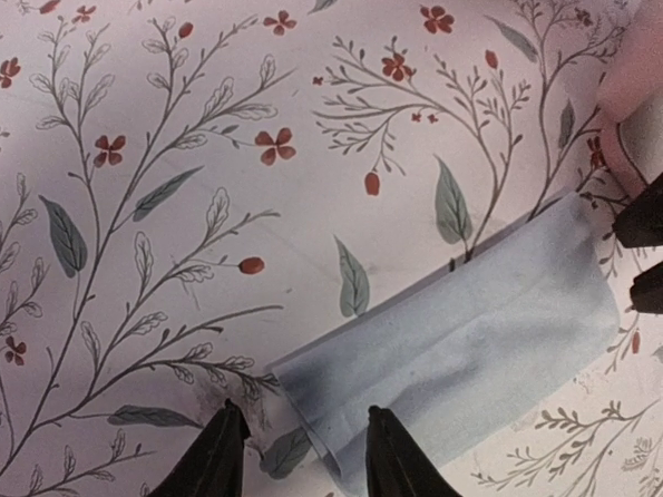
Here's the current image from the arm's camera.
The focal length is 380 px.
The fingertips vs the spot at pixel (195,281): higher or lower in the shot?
lower
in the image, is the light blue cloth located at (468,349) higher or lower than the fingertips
higher
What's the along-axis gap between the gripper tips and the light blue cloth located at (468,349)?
0.031 metres
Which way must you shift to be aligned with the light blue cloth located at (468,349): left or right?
right
